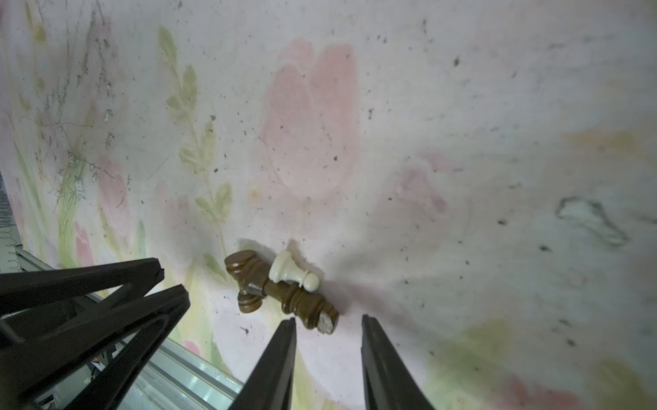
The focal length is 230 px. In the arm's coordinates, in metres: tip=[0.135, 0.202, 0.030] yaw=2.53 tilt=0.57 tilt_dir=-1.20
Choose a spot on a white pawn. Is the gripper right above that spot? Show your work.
White pawn: pixel (284, 271)
Spot straight below the gripper: (342, 309)
Error right in the picture ~ -0.029 m
Error up in the picture ~ 0.015 m
Picture right, in the arm's axes = (cos(yaw), sin(yaw)) = (cos(2.53), sin(2.53)) = (-0.819, 0.574)
Picture up, in the arm's axes = (-sin(yaw), cos(yaw)) = (-0.574, -0.819)
Move = error right * picture right + error up * picture up = -0.029 * (-0.819, 0.574) + 0.015 * (-0.574, -0.819) = (0.015, -0.029) m
Target = tip + move = (0.135, 0.202) + (0.015, -0.029) = (0.150, 0.173) m
Distance to move = sqrt(0.015**2 + (-0.029)**2) = 0.033 m
Lined up (within 0.02 m)? 0.033 >= 0.02, so no
